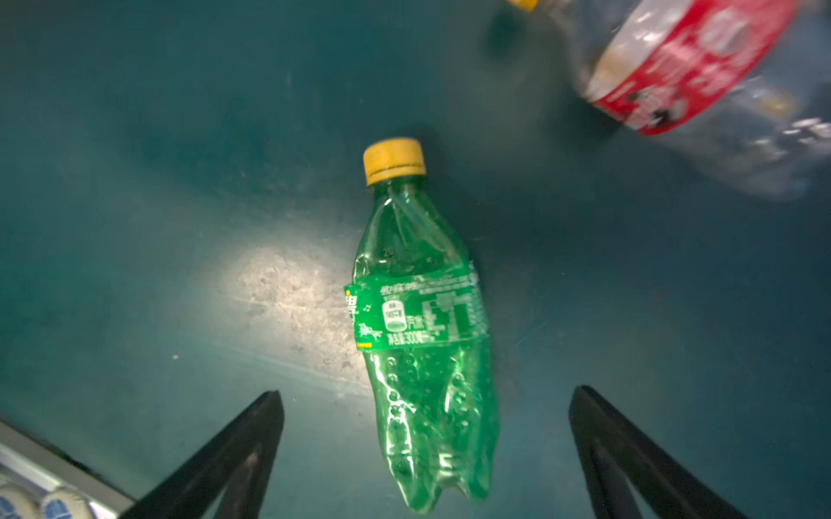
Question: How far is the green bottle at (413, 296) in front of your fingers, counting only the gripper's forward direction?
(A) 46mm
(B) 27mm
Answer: (A) 46mm

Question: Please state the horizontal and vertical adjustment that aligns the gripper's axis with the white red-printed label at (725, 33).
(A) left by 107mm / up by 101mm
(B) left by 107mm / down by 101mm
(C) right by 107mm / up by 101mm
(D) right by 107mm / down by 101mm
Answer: (C) right by 107mm / up by 101mm

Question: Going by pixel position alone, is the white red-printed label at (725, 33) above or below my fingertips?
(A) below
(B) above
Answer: (B) above

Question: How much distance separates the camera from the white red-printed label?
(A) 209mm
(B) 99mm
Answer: (B) 99mm

